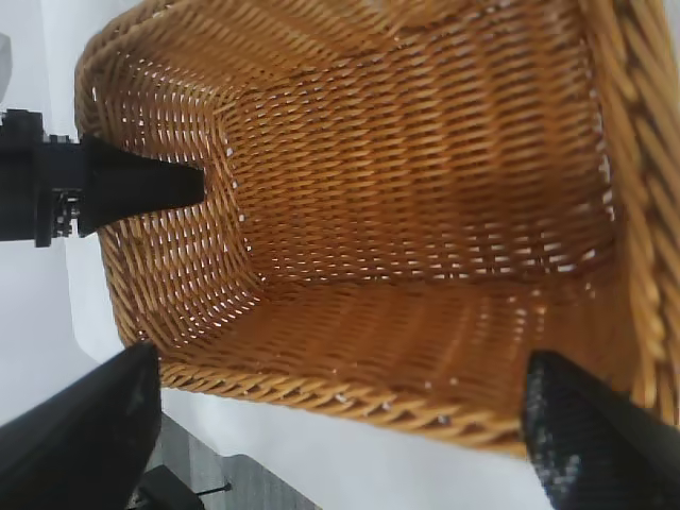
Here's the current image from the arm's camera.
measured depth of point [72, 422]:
0.09 m
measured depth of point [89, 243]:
0.72 m
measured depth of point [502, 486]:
0.31 m
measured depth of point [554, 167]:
0.25 m
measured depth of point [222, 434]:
0.52 m
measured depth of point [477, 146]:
0.28 m
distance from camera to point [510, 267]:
0.27 m
